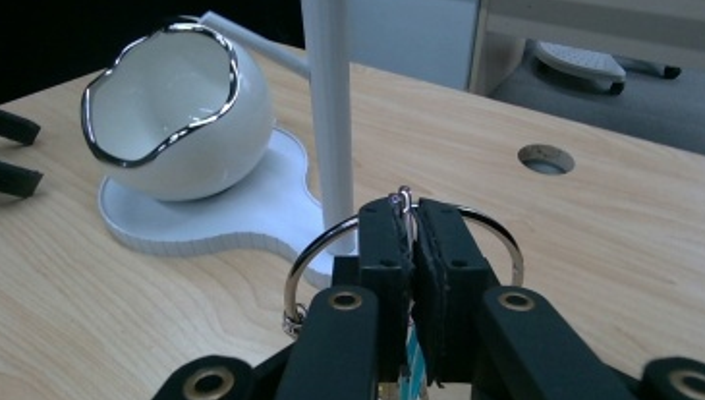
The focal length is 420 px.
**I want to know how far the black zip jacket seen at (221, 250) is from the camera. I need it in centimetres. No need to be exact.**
Not in the image.

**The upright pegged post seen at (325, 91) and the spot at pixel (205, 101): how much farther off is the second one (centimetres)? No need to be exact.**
16

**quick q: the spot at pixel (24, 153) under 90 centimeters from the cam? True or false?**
True.

